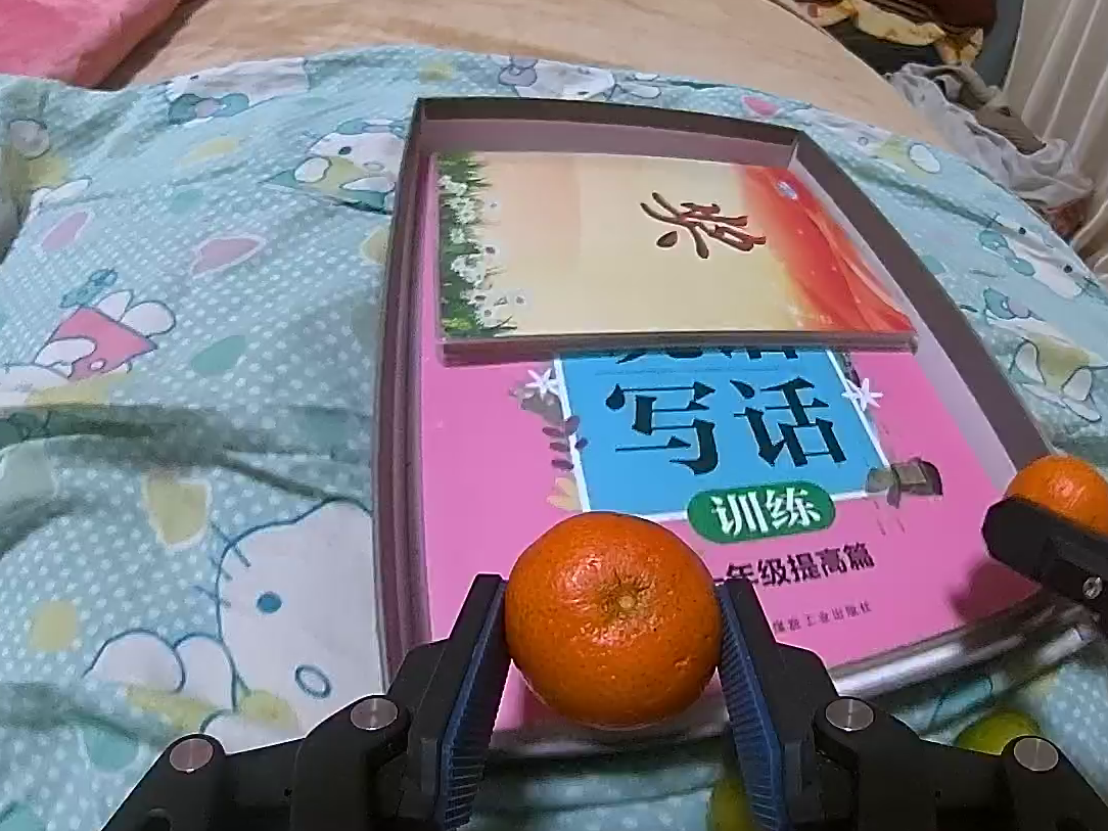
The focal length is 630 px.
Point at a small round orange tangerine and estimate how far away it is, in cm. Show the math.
Position in the image: (611, 606)
Opposite edges: (505, 620), (721, 620)
Size in pixels = 721 - 505 = 216 px
Real size: about 3.6 cm
Depth = focal length * real size / size in pixels = 630 * 3.6 / 216 = 10.5 cm
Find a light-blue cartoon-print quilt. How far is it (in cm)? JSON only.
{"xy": [95, 320], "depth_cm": 17.9}
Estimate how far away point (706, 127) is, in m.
0.33
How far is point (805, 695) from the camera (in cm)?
8.0
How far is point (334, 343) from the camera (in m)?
0.20
